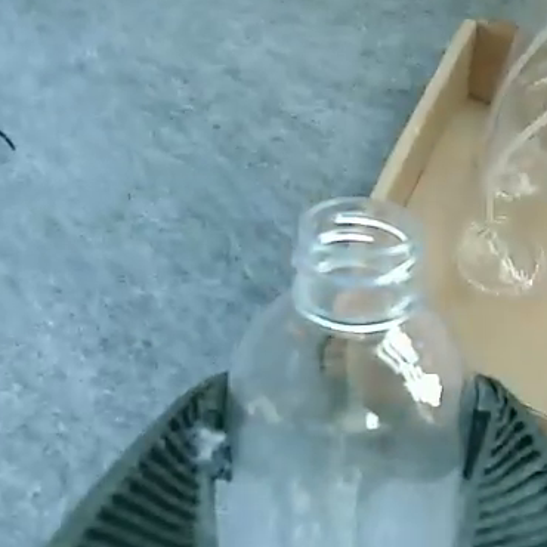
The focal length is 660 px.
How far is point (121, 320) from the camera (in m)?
0.244
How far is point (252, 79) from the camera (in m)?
0.308
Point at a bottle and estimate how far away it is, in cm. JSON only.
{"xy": [349, 377], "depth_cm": 10.8}
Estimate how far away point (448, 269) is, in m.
0.265
